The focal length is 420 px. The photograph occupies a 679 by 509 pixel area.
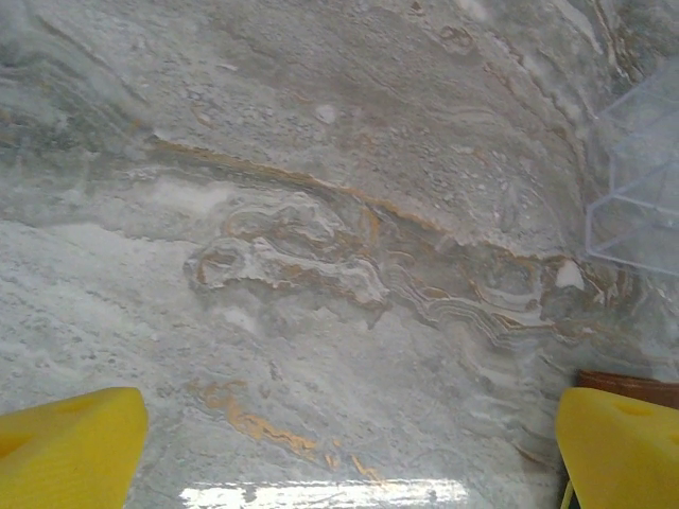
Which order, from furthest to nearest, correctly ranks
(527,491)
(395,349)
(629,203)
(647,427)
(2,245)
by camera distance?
(629,203) > (527,491) > (395,349) > (2,245) > (647,427)

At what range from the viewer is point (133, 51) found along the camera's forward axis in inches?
7.74

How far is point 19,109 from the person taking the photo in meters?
0.184

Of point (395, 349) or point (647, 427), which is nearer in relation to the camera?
point (647, 427)

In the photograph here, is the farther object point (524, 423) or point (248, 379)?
point (524, 423)

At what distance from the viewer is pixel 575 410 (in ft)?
0.282

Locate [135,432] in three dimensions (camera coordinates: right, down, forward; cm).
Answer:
(-4.6, 3.9, 9.0)

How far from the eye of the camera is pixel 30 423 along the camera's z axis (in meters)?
0.072

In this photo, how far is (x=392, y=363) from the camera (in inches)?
8.94

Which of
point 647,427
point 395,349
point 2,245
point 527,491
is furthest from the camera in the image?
point 527,491

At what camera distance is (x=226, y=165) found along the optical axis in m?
0.207

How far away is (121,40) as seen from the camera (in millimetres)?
195

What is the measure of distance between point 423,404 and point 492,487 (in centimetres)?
6.9

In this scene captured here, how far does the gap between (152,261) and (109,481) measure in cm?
13.1

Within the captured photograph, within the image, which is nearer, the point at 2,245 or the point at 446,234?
the point at 2,245

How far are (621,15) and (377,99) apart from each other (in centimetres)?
18.9

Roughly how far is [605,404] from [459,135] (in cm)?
19.1

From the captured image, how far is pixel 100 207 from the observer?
19.1 centimetres

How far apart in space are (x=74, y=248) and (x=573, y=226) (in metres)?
0.278

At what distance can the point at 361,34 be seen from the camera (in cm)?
22.7

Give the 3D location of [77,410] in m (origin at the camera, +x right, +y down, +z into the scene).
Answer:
(-0.050, 0.029, 0.078)

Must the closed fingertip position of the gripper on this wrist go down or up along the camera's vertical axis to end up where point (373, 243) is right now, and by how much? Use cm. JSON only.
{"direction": "up", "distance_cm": 4.1}

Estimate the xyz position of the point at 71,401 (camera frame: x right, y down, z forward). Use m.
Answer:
(-0.055, 0.030, 0.083)

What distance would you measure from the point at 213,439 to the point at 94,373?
0.063 meters

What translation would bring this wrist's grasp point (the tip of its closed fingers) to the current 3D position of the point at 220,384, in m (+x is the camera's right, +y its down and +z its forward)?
(-0.062, 0.028, 0.110)

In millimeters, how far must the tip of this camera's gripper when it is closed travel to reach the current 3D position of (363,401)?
137

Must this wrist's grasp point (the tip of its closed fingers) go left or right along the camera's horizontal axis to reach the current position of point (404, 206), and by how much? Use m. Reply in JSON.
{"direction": "right", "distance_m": 0.032}
